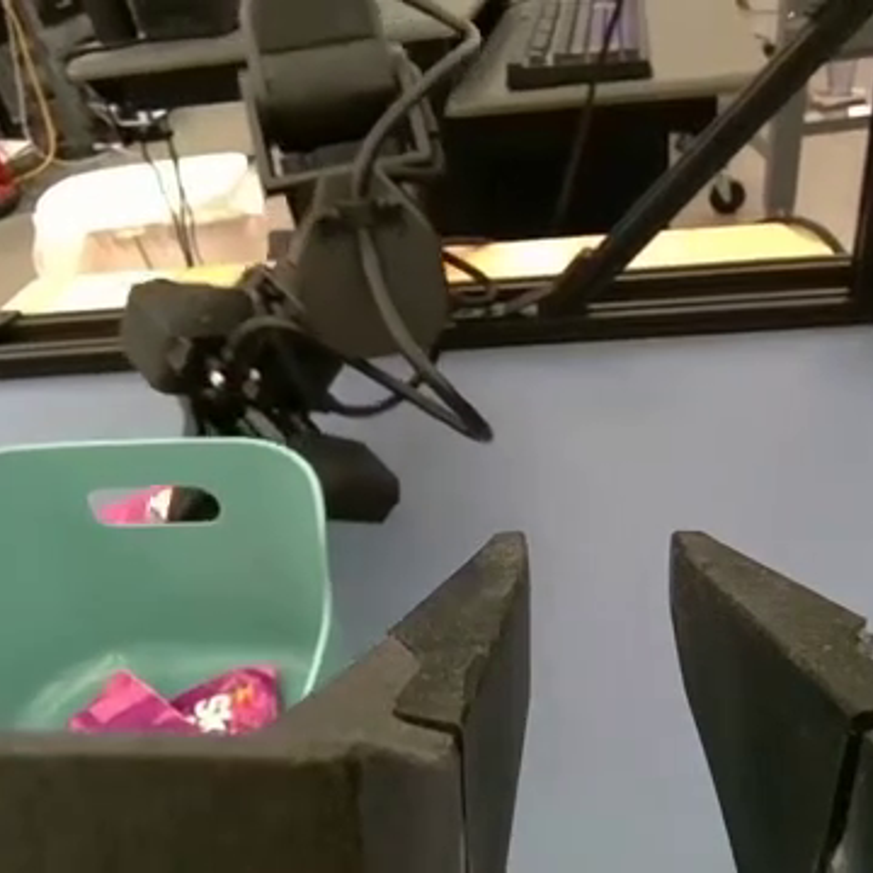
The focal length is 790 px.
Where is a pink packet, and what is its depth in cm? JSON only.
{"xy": [231, 704], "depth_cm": 34.2}
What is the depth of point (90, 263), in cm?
167.5
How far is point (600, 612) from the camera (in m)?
0.379
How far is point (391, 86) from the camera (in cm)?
35.4
